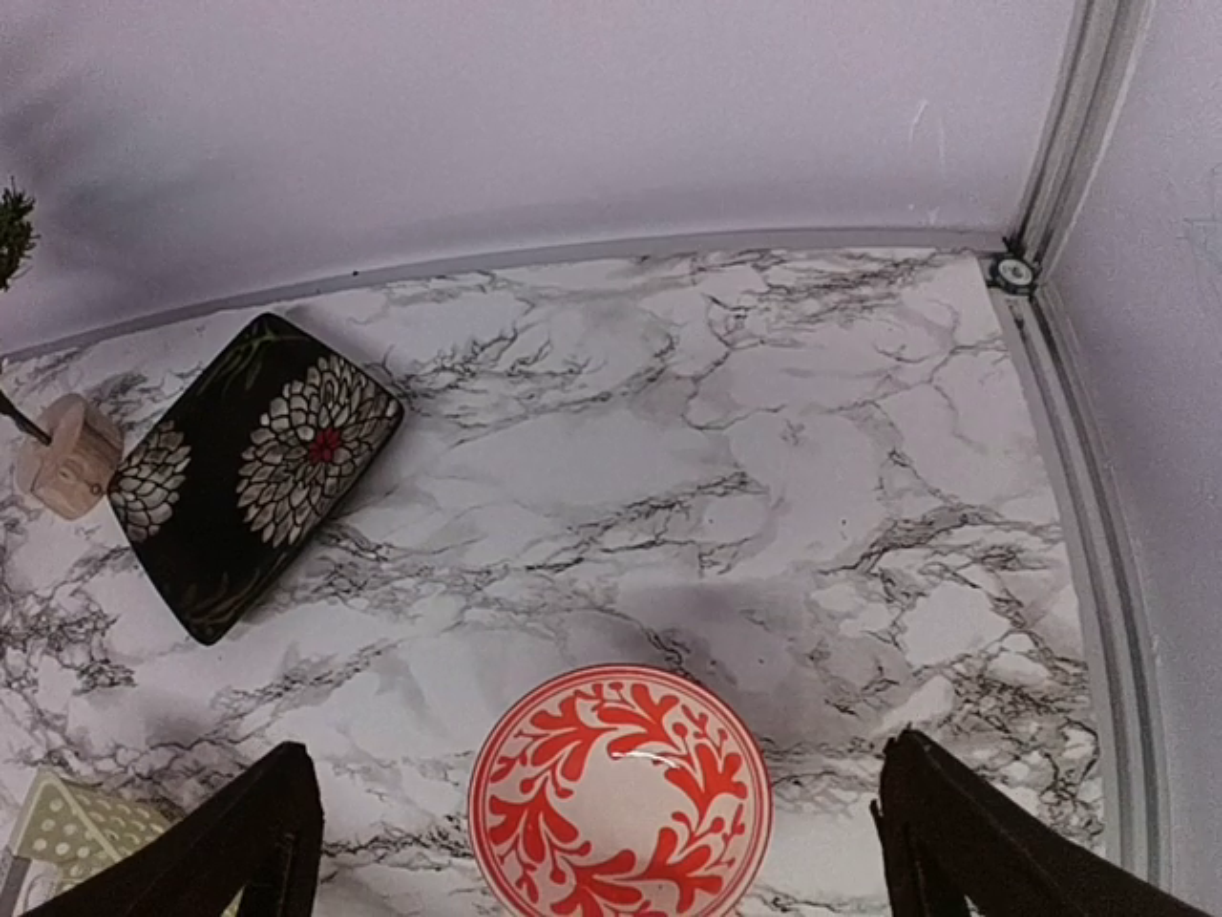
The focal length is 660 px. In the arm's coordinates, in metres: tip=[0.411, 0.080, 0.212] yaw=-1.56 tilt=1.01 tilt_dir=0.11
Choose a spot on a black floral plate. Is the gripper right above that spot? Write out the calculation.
Black floral plate: at (218, 497)
Where the gripper would land: (670, 804)
Gap right in the image ≈ -0.287 m
Gap up in the image ≈ 0.176 m
Image right, in the arm's axes = (cos(yaw), sin(yaw)) = (cos(-1.56), sin(-1.56)) = (0.011, -1.000)
Image up, in the arm's axes = (-sin(yaw), cos(yaw)) = (1.000, 0.011)
Move = gap right · image right + gap up · image up = -0.287 · (0.011, -1.000) + 0.176 · (1.000, 0.011) = (0.173, 0.289) m
Goal = tip + move = (0.411, 0.080) + (0.173, 0.289) = (0.584, 0.369) m
Distance to move = √(0.173² + 0.289²) = 0.337 m
Lined up (within 0.02 m)? 0.337 ≥ 0.02, so no
